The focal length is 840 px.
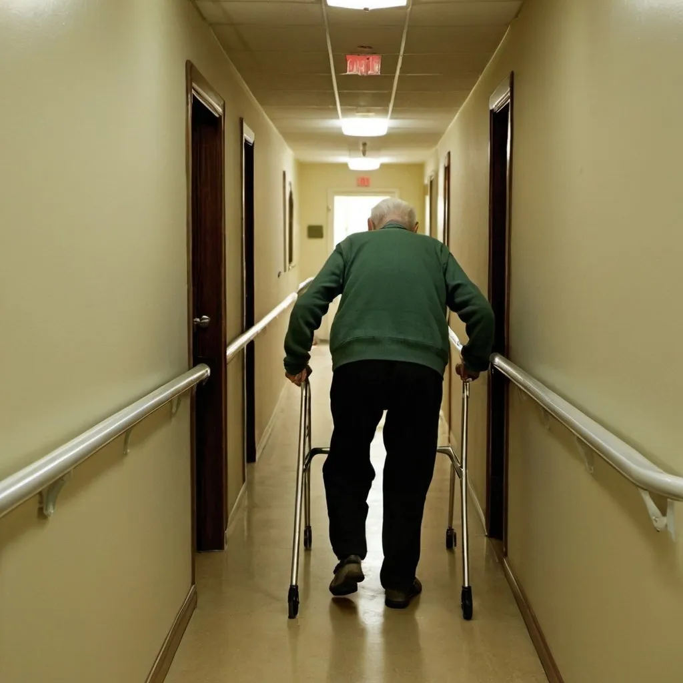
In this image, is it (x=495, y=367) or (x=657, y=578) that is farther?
(x=495, y=367)

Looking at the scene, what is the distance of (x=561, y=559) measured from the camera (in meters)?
2.54

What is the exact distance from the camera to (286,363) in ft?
10.7

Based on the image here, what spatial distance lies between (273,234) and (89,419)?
4.90 metres

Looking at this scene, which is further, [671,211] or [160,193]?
[160,193]

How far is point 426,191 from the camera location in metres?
9.67

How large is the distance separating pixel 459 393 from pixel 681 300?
4.14m

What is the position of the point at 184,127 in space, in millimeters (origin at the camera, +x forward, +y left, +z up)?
(3031, 565, 769)

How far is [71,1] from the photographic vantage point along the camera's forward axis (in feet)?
5.91

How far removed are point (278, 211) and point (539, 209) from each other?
461cm

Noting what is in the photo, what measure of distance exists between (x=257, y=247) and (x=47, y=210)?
386 centimetres

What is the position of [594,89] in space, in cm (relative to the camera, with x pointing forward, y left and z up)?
(221, -66, 66)

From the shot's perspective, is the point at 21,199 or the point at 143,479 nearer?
the point at 21,199

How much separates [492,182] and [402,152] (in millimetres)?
4818

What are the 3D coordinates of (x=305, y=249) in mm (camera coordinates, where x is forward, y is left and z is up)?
(11227, 484, 1222)

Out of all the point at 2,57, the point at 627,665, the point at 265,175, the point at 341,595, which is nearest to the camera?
the point at 2,57

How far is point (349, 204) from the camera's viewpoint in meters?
13.0

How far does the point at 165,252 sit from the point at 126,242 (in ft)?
1.62

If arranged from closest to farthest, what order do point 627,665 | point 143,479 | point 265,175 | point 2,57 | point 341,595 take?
1. point 2,57
2. point 627,665
3. point 143,479
4. point 341,595
5. point 265,175

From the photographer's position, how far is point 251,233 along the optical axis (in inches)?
205

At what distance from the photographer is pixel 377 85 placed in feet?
16.4

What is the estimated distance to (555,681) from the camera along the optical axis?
2.54m

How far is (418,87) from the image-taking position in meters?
5.05
